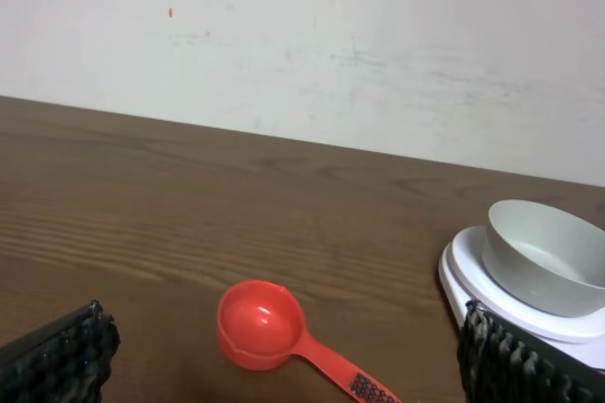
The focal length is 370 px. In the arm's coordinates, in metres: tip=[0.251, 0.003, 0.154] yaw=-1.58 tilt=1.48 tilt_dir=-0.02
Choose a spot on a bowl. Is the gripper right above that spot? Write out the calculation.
Bowl: at (587, 268)
Where the gripper would land: below the picture
Error right in the picture ~ 0.290 m
Error up in the picture ~ 0.187 m
Picture right, in the arm's axes = (cos(yaw), sin(yaw)) = (cos(-1.58), sin(-1.58)) = (-0.009, -1.000)
Picture up, in the arm's axes = (-sin(yaw), cos(yaw)) = (1.000, -0.009)
Move = error right * picture right + error up * picture up = 0.290 * (-0.009, -1.000) + 0.187 * (1.000, -0.009) = (0.184, -0.292) m
Target = tip + move = (0.251, 0.003) + (0.184, -0.292) = (0.435, -0.289) m
Distance to move = sqrt(0.184**2 + (-0.292)**2) = 0.345 m
Lined up (within 0.02 m)? 0.345 >= 0.02, so no
